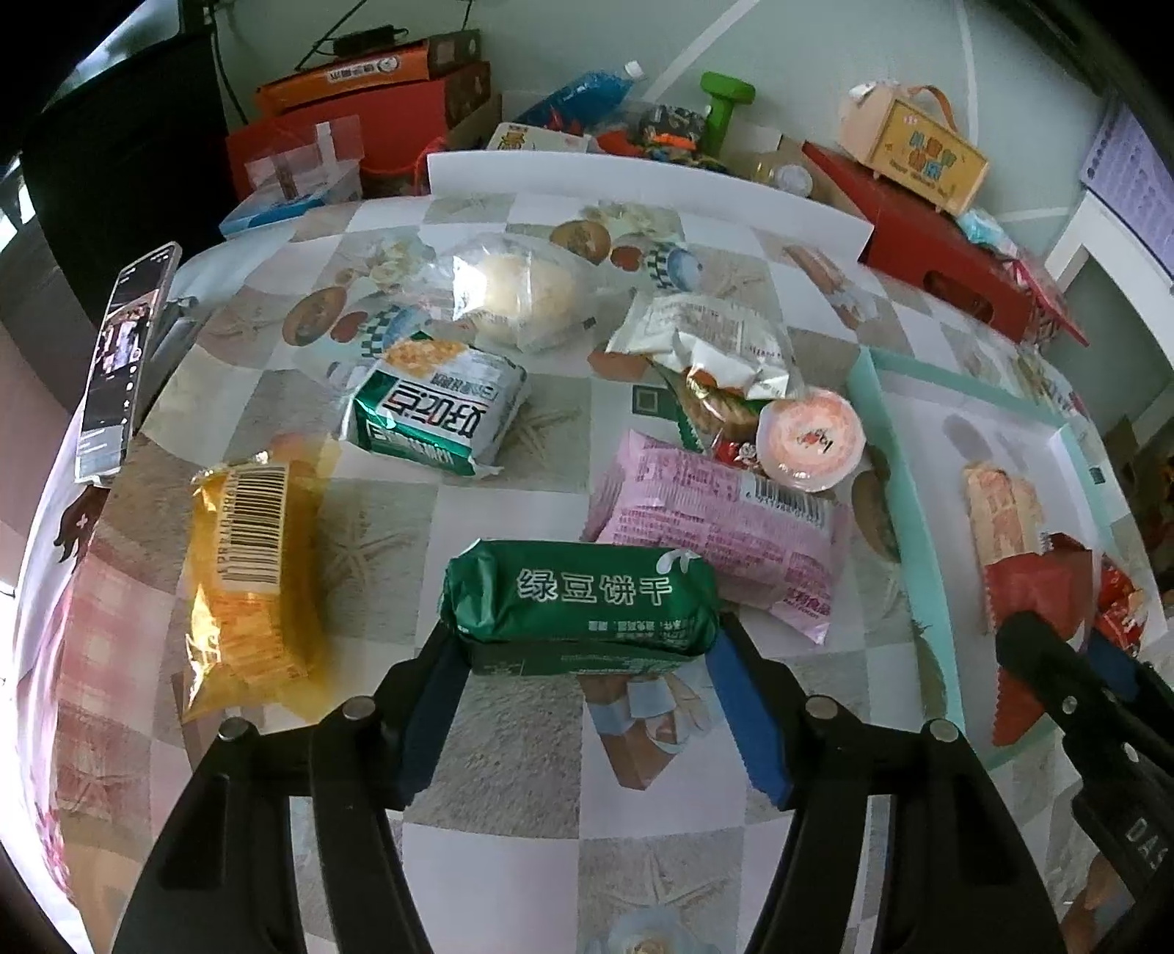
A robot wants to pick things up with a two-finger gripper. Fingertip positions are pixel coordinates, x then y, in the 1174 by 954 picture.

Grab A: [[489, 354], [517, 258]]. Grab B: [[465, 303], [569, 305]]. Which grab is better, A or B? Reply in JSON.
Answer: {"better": "A", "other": "too_narrow"}

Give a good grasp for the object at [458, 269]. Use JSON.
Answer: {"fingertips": [[438, 285], [603, 311]]}

